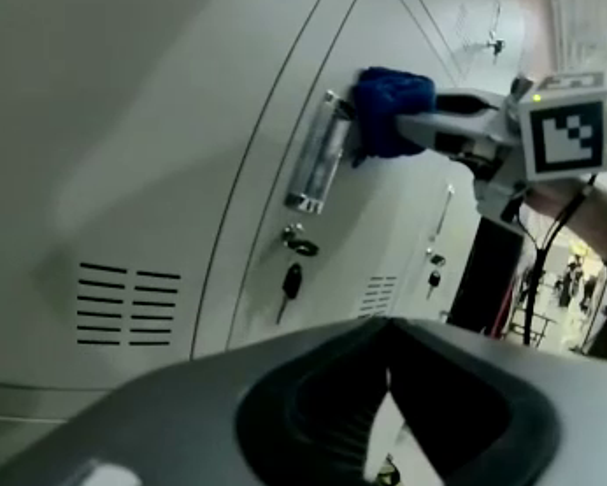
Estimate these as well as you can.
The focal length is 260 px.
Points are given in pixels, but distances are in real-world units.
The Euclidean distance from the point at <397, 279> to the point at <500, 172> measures 24.0 centimetres.
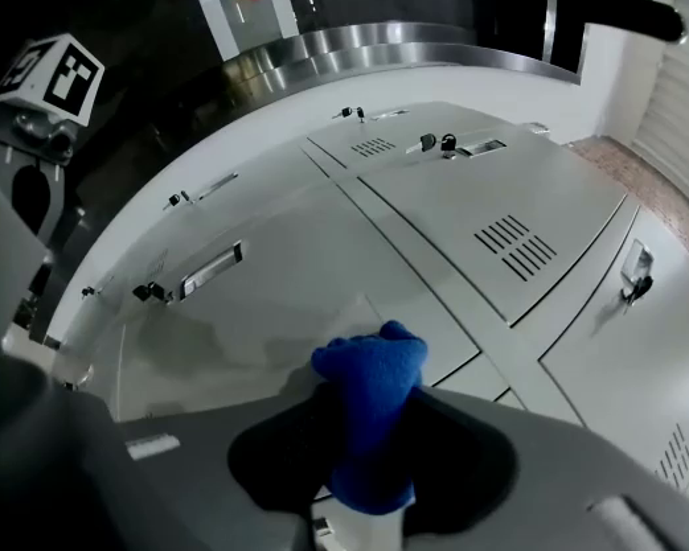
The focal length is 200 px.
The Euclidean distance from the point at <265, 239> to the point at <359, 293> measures 14.9 centimetres.
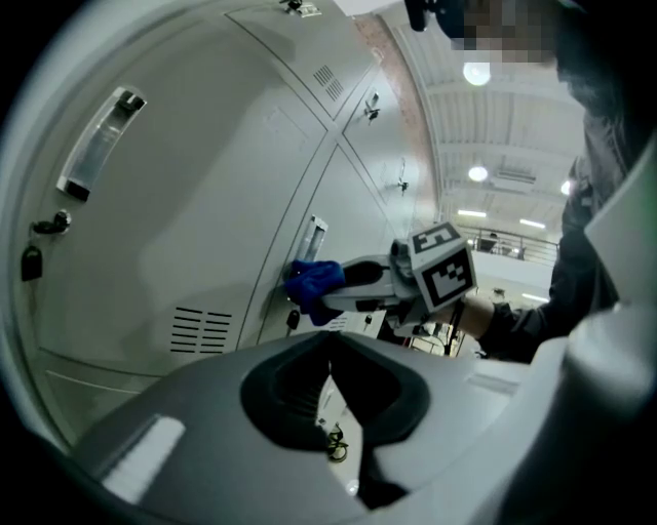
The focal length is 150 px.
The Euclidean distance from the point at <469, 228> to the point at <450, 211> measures 85.1 centimetres.
